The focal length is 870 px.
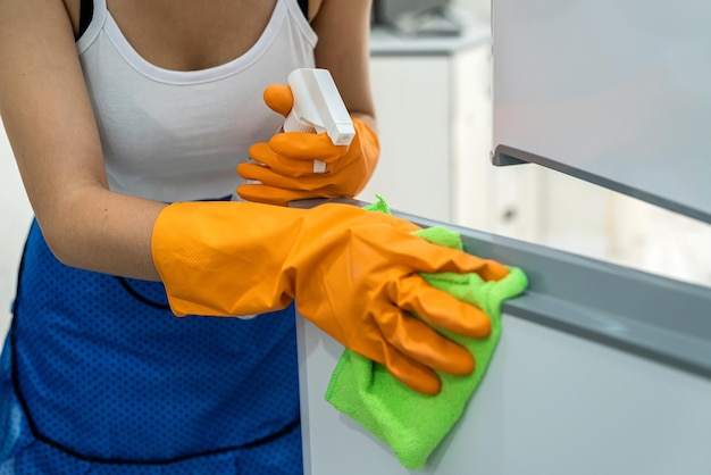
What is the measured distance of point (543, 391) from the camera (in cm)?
61

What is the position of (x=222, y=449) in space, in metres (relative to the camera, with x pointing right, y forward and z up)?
(-0.16, 1.07, -0.26)

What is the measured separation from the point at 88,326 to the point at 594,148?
0.67 m

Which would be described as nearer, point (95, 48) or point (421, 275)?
point (421, 275)

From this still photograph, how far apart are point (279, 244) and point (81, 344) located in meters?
0.44

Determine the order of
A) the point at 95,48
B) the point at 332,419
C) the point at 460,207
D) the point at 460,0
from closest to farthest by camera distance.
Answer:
the point at 332,419 → the point at 95,48 → the point at 460,207 → the point at 460,0

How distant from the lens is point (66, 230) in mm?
824

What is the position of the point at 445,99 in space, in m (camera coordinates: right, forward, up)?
(0.26, 2.52, 0.40)

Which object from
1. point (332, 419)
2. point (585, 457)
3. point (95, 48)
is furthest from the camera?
point (95, 48)

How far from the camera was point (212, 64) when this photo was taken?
100 cm

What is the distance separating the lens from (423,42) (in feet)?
8.56

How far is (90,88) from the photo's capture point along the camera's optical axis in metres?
0.96

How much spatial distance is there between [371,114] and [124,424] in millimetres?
517

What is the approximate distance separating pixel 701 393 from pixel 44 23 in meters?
0.70

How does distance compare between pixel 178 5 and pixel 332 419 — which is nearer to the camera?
pixel 332 419

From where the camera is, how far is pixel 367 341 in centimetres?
68

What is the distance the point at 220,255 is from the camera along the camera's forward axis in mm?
740

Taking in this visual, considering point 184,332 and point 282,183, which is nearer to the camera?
point 282,183

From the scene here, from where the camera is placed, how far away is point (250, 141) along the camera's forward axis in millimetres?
1045

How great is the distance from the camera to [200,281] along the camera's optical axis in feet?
2.48

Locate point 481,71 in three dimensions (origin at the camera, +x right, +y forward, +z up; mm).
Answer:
(400, 2770, 530)

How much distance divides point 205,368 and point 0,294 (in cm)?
95

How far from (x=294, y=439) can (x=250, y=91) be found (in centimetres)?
43
